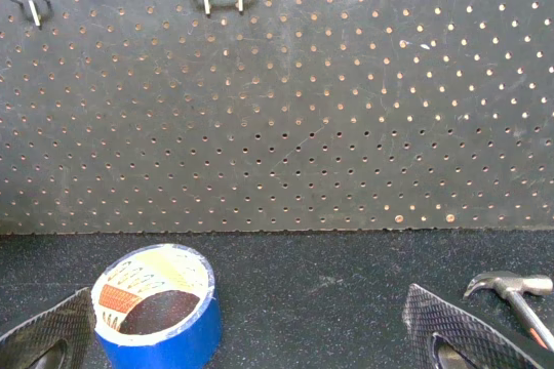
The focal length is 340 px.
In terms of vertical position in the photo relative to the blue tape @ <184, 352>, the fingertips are further up.
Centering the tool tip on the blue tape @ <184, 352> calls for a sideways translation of 44 mm left.
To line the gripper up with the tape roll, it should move 86 mm left and 148 mm down.
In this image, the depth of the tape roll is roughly 295 mm.
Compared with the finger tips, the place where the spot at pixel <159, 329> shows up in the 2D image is lower.
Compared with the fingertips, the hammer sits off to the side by 204 mm right.
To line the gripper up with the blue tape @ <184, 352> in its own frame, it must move 123 mm down.
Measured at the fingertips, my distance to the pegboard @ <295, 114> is 239 mm.
